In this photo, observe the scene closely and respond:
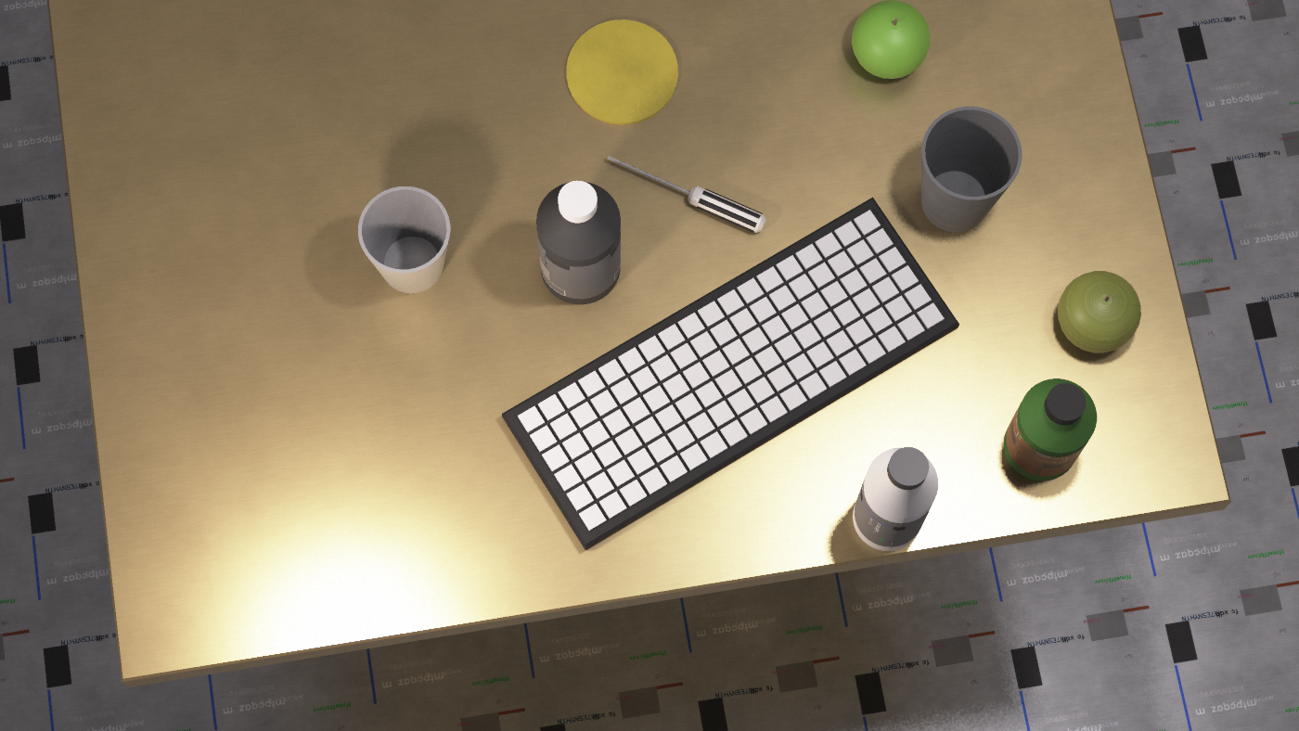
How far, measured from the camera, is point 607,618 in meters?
2.751

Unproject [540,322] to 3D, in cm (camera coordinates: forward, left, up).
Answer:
(211.7, 9.0, 3.5)

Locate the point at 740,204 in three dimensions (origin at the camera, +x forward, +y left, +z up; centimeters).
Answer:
(213.7, -7.6, 13.3)

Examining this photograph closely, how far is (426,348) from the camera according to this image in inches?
83.06

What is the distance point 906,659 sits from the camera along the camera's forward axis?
2.742 meters

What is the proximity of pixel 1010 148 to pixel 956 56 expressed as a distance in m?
0.155

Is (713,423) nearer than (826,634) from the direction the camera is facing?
Yes

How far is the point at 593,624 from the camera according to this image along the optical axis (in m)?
2.749

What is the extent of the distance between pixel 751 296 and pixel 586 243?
0.170 metres

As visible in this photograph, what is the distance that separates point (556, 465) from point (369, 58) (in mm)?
395

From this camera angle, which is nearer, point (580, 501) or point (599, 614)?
point (580, 501)

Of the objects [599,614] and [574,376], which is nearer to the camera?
[574,376]

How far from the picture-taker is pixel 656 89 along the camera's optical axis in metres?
2.175

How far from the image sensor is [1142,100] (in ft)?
9.623

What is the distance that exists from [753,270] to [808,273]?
0.045 m

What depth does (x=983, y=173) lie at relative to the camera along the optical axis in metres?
2.138

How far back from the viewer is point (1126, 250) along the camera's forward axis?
2141 millimetres

